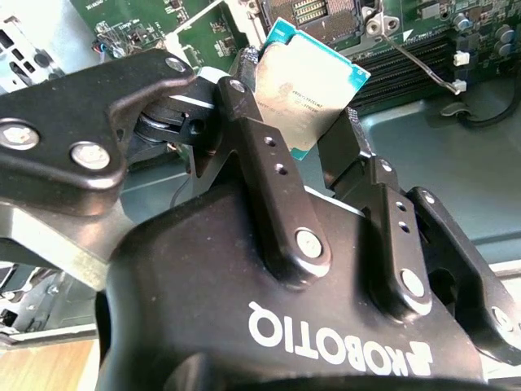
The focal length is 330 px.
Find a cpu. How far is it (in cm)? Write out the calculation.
Location: (313, 78)
Opposite edges: (256, 66), (336, 117)
Span in pixels = √((336 - 256)² + (117 - 66)²) = 95 px
True span ≈ 4.0 cm
Depth = focal length × true span / span in pixels = 330 × 4.0 / 95 = 13.9 cm
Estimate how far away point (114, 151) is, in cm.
6.2
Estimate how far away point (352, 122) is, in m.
0.130
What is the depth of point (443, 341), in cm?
6.9
